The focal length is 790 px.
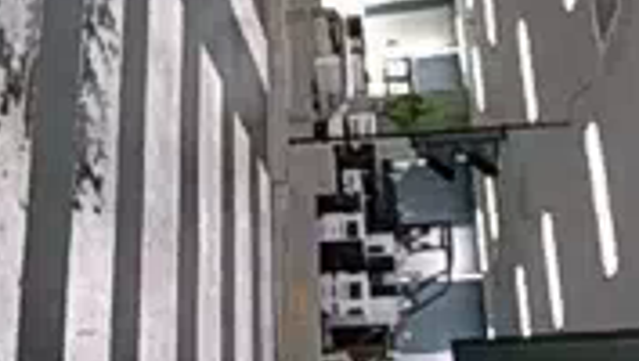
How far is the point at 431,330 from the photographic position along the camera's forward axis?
1310.4 cm

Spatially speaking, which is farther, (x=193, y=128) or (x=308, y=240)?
(x=308, y=240)

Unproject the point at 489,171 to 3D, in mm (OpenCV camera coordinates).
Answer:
(1445, -64, 7277)

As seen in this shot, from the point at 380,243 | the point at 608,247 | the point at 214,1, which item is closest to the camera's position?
the point at 214,1

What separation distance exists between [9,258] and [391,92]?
11121mm

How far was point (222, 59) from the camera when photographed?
17.603 ft

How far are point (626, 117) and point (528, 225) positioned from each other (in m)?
4.08

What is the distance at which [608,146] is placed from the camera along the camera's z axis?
6.68 m

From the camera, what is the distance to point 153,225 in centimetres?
350.7

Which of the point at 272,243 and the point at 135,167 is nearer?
the point at 135,167

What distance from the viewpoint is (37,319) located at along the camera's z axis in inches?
89.83

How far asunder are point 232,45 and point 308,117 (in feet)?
8.56

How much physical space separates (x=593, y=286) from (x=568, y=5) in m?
2.51

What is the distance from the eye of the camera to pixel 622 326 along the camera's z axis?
20.737 ft

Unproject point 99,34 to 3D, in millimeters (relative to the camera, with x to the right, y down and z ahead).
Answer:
(-873, -580, 3045)

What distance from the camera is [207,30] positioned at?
500.9 centimetres

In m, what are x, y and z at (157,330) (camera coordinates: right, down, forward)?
(-0.737, 0.679, 3.455)

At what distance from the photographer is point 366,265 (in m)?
10.28

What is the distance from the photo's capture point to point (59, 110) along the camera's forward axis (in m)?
2.60

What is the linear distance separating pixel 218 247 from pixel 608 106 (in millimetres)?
3509

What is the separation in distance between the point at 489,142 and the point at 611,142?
3.414 ft

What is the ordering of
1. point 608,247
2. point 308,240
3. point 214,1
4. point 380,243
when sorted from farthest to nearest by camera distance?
point 380,243 > point 308,240 > point 608,247 > point 214,1

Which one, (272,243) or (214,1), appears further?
(272,243)
